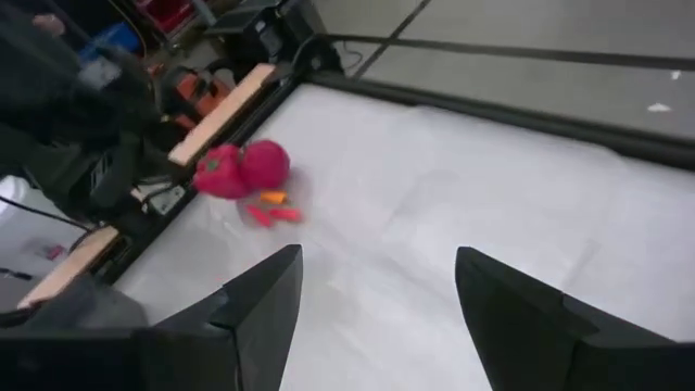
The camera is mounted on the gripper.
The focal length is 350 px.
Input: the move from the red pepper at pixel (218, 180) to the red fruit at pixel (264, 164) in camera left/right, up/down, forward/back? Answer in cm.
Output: right: 6.2; up: 2.1; back: 0.9
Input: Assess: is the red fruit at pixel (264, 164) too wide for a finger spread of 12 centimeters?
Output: No.
